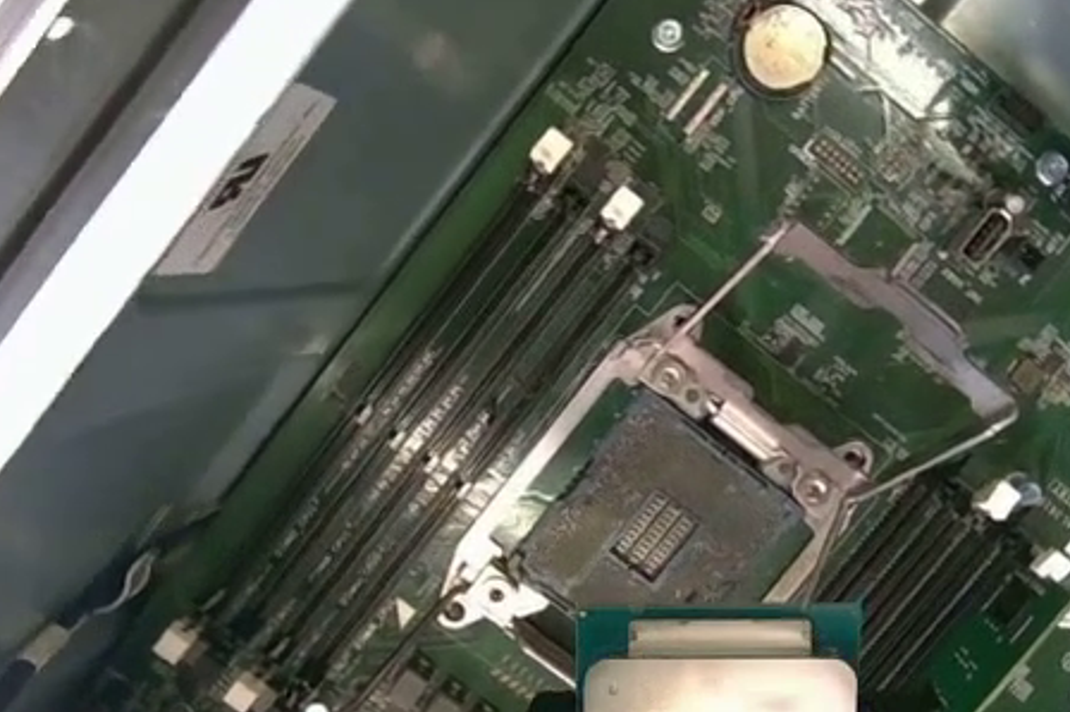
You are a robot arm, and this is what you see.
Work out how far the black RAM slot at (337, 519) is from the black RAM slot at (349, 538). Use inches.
0.2 inches
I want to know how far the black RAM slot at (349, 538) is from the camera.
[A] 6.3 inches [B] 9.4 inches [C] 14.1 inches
B
